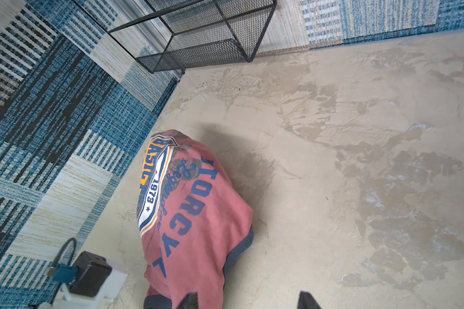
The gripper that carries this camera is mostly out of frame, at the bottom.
| the cloth seen at (195, 216) side relative to gripper (left/right) | left |
| remaining stroke from the jaw tips to the cloth seen at (195, 216) | 16.1 cm |
